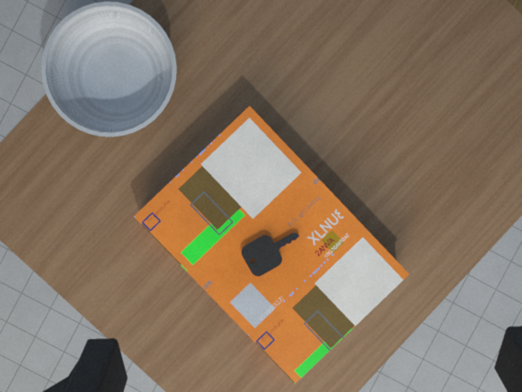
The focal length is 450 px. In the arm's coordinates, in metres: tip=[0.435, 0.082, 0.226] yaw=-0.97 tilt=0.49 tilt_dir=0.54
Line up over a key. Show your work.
Key: pixel (265, 253)
Where the gripper would land: (275, 252)
Error right in the image ≈ -0.007 m
Error up in the image ≈ 0.000 m
Image right, in the arm's axes = (cos(yaw), sin(yaw)) = (cos(-0.97), sin(-0.97)) = (0.565, -0.825)
Image up, in the arm's axes = (-sin(yaw), cos(yaw)) = (0.825, 0.565)
Move = error right * image right + error up * image up = -0.007 * (0.565, -0.825) + 0.000 * (0.825, 0.565) = (-0.004, 0.006) m
New position = tip + move = (0.435, 0.082) + (-0.004, 0.006) = (0.431, 0.088) m
Distance to move = sqrt((-0.004)^2 + 0.006^2) = 0.007 m
Lined up before the move (within 0.02 m)? 0.007 < 0.02, so yes
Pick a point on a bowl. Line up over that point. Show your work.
Bowl: pixel (108, 69)
Where the gripper would land: (275, 252)
Error right in the image ≈ -0.122 m
Error up in the image ≈ 0.144 m
Image right, in the arm's axes = (cos(yaw), sin(yaw)) = (cos(-0.97), sin(-0.97)) = (0.565, -0.825)
Image up, in the arm's axes = (-sin(yaw), cos(yaw)) = (0.825, 0.565)
Move = error right * image right + error up * image up = -0.122 * (0.565, -0.825) + 0.144 * (0.825, 0.565) = (0.050, 0.182) m
New position = tip + move = (0.435, 0.082) + (0.050, 0.182) = (0.485, 0.264) m
Distance to move = sqrt(0.050^2 + 0.182^2) = 0.189 m
Lined up before the move (within 0.02 m)? 0.189 >= 0.02, so no
